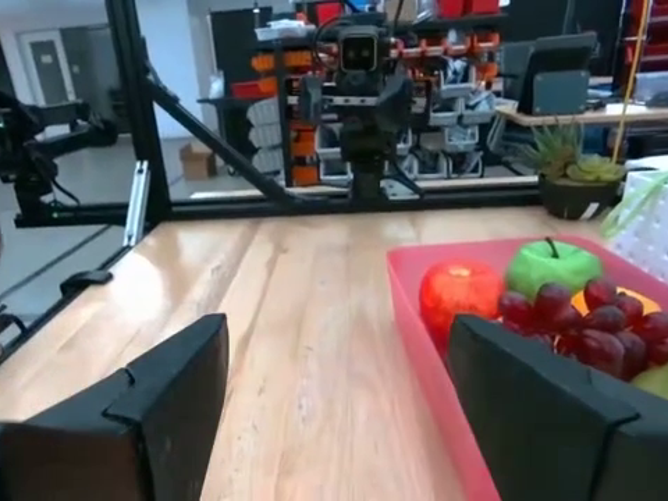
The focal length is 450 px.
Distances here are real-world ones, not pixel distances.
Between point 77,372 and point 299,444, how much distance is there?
0.745 feet

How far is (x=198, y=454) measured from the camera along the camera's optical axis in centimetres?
8.1

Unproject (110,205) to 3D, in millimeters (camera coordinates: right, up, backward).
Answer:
(-426, 86, -815)

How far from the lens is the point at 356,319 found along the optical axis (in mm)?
453

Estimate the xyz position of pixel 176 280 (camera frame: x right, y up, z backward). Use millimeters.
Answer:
(-203, -38, -557)

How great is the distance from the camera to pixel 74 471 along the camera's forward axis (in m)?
0.043

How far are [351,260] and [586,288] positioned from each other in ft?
0.974

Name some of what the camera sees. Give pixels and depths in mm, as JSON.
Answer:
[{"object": "red fruit", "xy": [465, 298], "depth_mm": 360}]

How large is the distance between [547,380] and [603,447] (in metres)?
0.012

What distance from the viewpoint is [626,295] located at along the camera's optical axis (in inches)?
13.13

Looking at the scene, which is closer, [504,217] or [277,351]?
[277,351]

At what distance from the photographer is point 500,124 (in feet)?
7.946

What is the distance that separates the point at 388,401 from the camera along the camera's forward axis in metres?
0.342

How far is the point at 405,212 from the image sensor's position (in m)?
0.758

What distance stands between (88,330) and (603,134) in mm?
2551

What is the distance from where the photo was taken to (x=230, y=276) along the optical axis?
559mm

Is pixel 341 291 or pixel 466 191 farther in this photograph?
pixel 466 191

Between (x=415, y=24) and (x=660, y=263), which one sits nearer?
(x=660, y=263)
